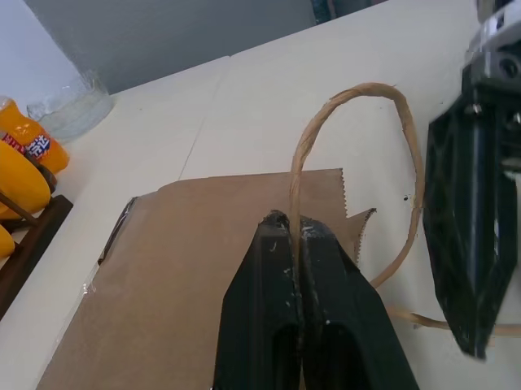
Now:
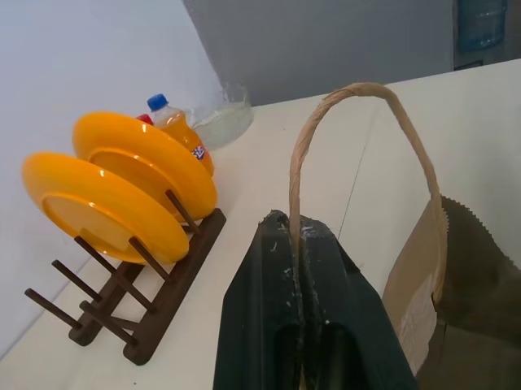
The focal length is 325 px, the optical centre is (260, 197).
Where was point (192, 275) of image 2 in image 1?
[29, 268]
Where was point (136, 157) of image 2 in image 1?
out of view
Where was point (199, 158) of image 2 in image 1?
[43, 148]
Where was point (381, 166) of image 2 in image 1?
[219, 128]
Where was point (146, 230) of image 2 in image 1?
out of view
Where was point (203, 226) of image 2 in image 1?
[42, 216]
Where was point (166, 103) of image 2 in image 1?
out of view
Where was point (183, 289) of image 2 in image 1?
[16, 284]
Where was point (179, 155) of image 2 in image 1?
out of view
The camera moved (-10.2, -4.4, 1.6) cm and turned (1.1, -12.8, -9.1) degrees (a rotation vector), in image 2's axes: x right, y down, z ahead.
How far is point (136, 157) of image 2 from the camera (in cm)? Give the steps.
In image 1: out of view, so can't triangulate
Depth by eye ≈ 35.4 cm
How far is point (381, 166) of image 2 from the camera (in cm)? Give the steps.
In image 1: (219, 128)
Lens distortion: small
Corrected for the turn = (219, 128) rotated by (-1.1, 12.8, 9.1) degrees = (303, 135)
Disparity in x = 303 − 381 = -78 px
Pixels from centre = 303 − 260 = 43 px
Depth = (focal length × move right − pixels from centre × move ahead) ÷ disparity = (325 × (-10.2) − 43 × 1.6) ÷ (-78) = (-3315 − 68.8) ÷ (-78) = -3383.8 ÷ (-78) = 43.4 cm
